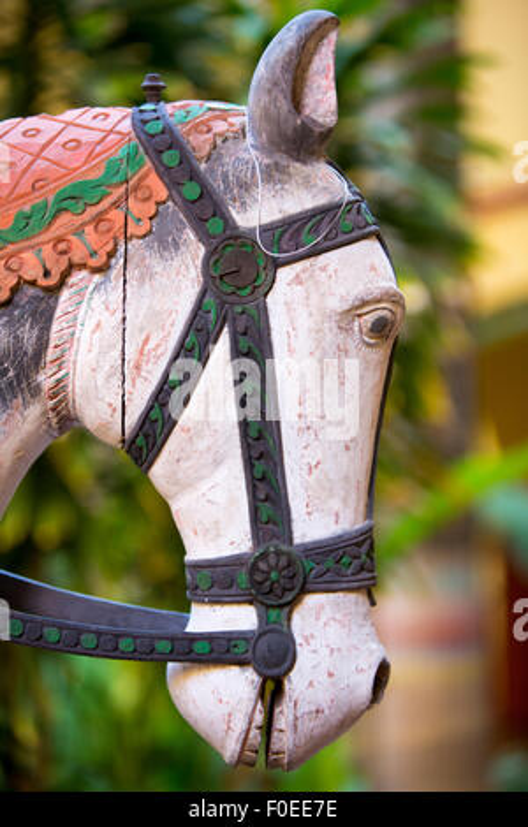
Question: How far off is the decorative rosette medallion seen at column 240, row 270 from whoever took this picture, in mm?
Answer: 1410 millimetres

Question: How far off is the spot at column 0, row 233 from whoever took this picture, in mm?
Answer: 1434 millimetres

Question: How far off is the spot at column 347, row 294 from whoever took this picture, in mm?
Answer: 1415 millimetres

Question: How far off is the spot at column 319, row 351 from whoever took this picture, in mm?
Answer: 1411 millimetres

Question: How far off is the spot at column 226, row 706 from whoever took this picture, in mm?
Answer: 1409 millimetres

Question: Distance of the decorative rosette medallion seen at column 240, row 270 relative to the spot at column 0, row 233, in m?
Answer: 0.192 metres

